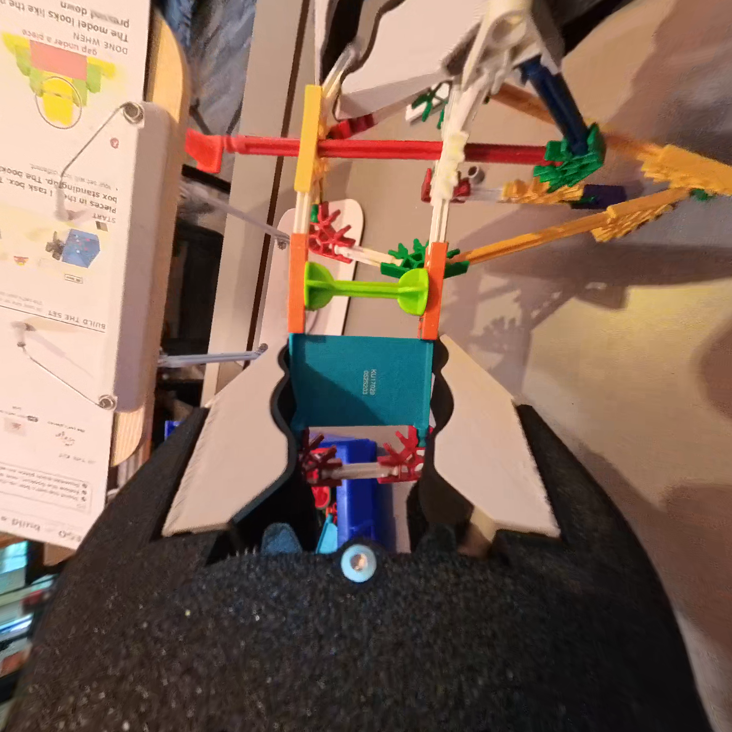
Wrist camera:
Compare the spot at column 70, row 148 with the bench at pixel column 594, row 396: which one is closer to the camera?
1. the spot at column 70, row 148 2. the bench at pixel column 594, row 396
2
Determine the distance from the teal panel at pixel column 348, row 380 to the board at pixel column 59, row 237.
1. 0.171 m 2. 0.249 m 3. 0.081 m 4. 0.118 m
2
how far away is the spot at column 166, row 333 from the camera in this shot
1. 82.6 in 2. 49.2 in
2
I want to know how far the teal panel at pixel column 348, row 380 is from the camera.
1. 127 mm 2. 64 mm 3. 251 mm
1
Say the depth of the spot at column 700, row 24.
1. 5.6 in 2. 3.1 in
1
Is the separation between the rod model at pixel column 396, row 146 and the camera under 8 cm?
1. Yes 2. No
2
